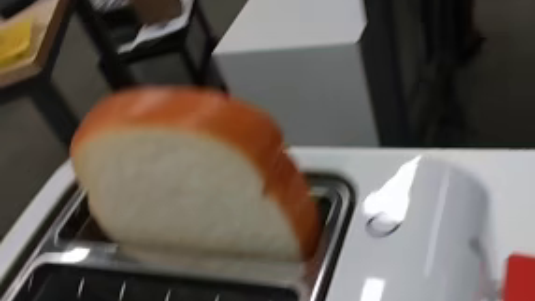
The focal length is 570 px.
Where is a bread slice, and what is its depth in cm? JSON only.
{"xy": [184, 169], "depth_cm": 22.2}
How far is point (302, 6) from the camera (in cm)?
146.6
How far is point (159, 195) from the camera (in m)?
0.236
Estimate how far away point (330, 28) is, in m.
1.357
